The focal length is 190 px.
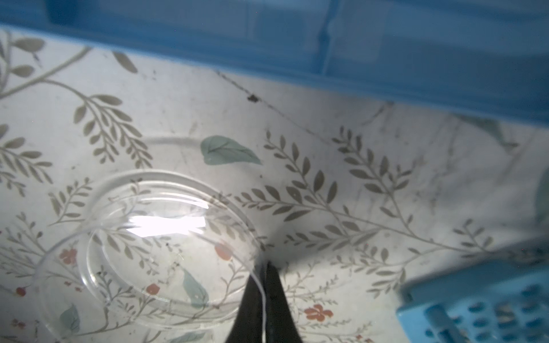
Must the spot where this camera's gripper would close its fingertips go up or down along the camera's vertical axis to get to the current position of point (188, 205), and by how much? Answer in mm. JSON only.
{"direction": "up", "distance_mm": 35}

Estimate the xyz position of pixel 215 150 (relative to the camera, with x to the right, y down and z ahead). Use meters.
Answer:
(-0.019, -0.006, 0.073)

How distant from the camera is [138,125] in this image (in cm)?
7.1

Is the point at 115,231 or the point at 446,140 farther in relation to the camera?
the point at 115,231

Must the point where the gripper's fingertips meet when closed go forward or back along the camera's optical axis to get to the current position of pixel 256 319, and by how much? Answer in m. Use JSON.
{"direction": "back", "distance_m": 0.032}

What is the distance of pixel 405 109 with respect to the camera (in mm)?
64

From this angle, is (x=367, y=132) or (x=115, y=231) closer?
(x=367, y=132)

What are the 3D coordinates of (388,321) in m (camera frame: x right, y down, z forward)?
(0.069, 0.080, 0.106)

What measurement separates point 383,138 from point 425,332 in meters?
0.096

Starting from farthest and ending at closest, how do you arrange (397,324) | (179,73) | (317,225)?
(397,324), (317,225), (179,73)

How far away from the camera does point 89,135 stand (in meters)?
0.074

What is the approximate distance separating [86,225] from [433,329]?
163mm

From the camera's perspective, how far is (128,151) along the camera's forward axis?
0.076 metres

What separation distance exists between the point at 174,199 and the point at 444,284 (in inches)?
5.05

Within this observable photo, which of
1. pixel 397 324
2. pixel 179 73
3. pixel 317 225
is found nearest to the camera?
pixel 179 73

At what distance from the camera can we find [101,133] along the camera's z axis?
7.3cm

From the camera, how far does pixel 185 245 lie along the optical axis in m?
0.093

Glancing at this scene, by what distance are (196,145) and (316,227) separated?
0.060m

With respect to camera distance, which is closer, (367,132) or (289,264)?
(367,132)

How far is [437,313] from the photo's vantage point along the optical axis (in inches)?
3.32

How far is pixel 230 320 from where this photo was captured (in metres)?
0.114

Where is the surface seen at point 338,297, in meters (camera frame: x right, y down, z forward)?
(0.039, 0.065, 0.101)

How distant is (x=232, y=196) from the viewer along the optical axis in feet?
0.266

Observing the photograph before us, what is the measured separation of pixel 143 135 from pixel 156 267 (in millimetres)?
67

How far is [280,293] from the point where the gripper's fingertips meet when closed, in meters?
0.022

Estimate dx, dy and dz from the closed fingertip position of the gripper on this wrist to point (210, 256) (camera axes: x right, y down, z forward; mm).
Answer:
(-26, -9, 1)

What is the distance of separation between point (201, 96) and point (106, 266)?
0.102 meters
